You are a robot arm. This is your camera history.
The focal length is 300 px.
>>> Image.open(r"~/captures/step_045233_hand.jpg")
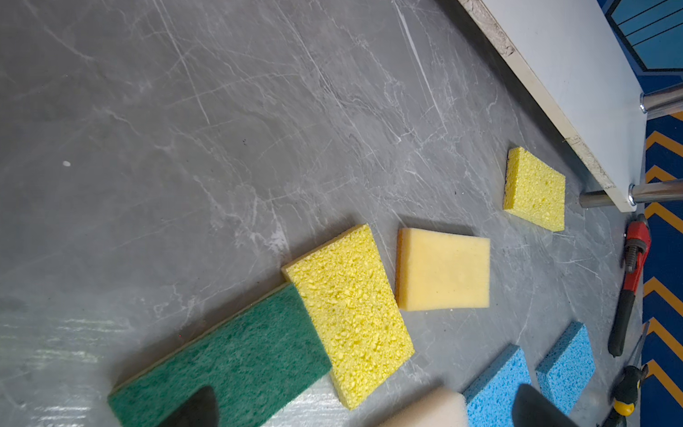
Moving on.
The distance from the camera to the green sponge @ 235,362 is 194 mm.
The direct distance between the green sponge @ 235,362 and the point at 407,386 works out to 165 mm.
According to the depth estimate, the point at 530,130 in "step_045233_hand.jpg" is 407 mm from the camera.
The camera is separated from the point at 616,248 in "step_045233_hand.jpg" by 516 mm.
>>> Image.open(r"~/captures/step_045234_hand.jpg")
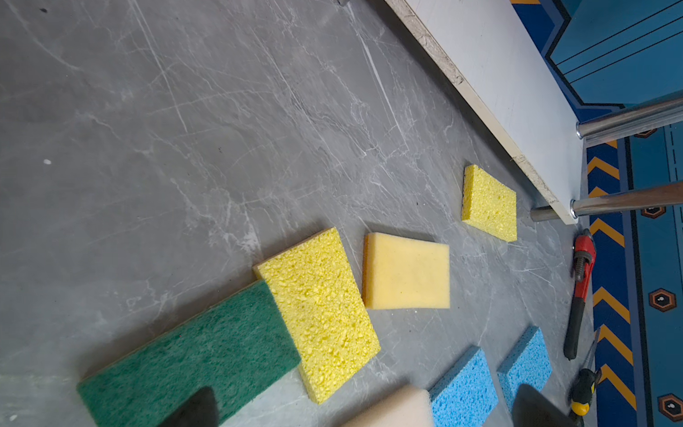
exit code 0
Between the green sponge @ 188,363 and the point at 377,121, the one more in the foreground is the green sponge @ 188,363.
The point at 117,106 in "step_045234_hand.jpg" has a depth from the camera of 220 mm.
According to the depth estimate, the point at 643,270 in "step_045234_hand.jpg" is 614 mm from the camera.
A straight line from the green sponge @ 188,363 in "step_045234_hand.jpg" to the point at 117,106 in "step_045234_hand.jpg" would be 165 mm long.
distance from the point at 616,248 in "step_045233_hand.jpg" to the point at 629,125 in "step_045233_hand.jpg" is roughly 221 mm
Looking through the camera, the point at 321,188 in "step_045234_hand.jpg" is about 293 mm away.
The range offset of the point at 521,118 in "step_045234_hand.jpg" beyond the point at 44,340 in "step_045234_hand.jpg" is 225 mm.
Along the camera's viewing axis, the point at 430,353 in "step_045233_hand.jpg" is 291 mm out.
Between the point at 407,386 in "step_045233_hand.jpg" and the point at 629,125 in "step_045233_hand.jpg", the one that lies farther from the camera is the point at 629,125 in "step_045233_hand.jpg".
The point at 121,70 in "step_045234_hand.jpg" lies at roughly 224 mm from the camera.
